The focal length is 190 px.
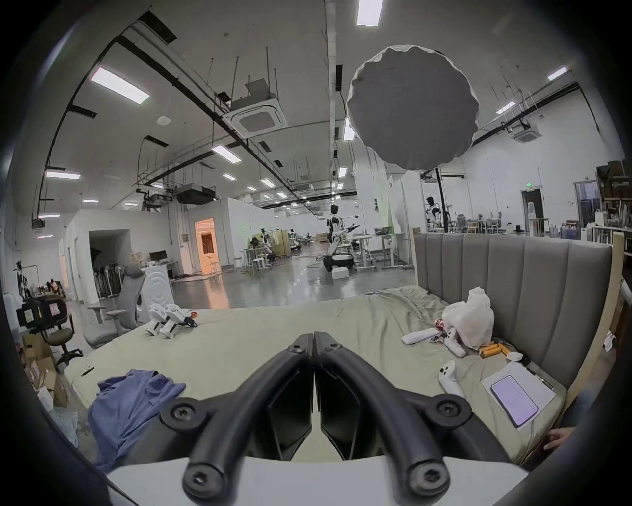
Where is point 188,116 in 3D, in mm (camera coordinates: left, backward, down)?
(3944, -3851, -4222)

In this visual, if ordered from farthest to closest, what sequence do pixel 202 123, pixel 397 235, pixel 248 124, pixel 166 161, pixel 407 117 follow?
pixel 166 161
pixel 202 123
pixel 397 235
pixel 248 124
pixel 407 117

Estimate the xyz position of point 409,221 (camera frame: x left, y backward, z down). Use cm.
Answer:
(-174.7, -319.7, -59.0)

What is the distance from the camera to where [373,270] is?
3.888 meters

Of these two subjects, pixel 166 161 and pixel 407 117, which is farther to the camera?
pixel 166 161

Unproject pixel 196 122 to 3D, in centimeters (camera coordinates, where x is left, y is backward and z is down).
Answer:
(385.8, -421.2, -422.1)

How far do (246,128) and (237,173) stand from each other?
194.84 inches

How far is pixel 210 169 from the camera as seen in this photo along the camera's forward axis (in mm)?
6814

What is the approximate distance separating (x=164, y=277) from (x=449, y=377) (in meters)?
3.392

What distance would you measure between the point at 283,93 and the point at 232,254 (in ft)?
19.690

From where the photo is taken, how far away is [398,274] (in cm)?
328.1

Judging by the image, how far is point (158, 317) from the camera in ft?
2.884

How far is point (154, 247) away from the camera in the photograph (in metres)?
5.773

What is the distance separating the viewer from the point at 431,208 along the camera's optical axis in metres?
4.340

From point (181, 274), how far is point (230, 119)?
254.35 inches

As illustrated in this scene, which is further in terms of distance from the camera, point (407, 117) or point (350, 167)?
point (350, 167)

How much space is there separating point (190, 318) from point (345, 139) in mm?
5267

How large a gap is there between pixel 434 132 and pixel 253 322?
155.6cm

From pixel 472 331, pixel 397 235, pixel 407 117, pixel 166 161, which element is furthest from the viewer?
pixel 166 161

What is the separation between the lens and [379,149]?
3.590 feet

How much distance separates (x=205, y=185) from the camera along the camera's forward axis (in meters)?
6.775

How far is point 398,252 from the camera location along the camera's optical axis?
425.0cm

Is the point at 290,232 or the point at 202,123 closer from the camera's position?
the point at 202,123
